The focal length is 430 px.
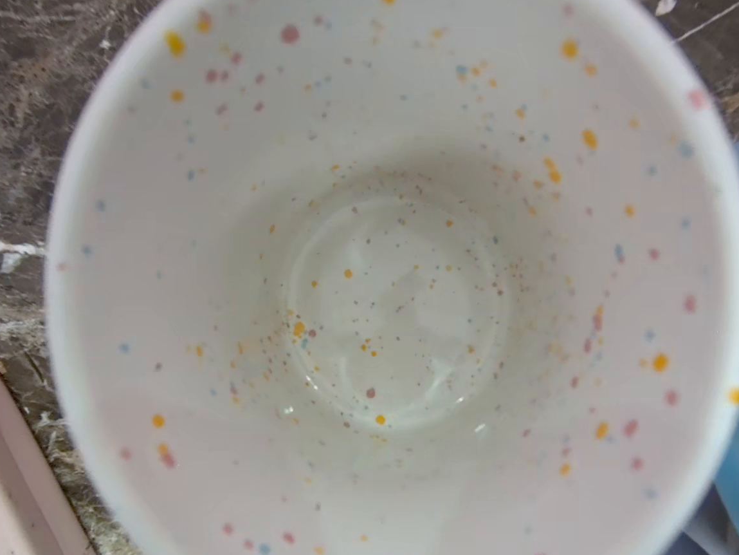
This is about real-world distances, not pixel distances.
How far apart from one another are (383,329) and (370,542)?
0.076m

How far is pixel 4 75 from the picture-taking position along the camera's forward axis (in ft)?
0.694

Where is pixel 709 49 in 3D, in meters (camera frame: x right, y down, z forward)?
(0.132, -0.082, 0.171)

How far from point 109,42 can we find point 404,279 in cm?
17.3

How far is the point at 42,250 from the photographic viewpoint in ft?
0.700

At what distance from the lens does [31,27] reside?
0.684 ft

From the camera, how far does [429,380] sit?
138 millimetres

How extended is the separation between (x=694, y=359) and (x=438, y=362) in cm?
8.9

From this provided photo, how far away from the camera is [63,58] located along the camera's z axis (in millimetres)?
207

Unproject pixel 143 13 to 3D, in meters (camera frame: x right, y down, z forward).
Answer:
(-0.099, -0.108, 0.201)

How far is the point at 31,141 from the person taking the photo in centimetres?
21.1

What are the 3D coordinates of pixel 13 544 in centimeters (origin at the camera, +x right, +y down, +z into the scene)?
(-16.0, 11.2, 18.9)

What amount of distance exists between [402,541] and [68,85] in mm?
233

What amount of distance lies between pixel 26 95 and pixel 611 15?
0.250 meters

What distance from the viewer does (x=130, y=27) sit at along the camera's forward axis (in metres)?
0.202

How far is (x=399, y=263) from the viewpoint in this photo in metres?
0.141

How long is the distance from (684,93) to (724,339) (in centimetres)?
2.7

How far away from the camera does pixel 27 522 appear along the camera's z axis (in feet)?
0.638
